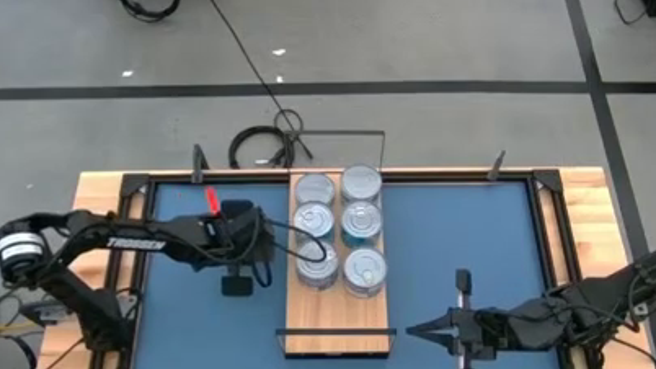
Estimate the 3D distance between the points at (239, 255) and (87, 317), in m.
0.276
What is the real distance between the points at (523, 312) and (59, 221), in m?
0.637
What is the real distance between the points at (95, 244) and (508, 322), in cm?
58.6
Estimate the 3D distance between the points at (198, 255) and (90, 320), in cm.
23.4
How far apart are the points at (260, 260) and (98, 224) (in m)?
0.325
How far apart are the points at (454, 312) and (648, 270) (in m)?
0.266
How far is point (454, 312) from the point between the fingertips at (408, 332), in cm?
7.9
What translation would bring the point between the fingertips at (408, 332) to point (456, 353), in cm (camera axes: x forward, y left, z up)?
-4.1, -6.3, -2.5
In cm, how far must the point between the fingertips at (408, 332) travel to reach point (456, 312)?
8.1
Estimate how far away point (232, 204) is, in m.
1.005
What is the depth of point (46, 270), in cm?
69.0
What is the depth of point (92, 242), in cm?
71.0
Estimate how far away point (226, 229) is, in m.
0.887
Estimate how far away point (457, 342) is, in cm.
76.0
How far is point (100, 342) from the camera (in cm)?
93.8
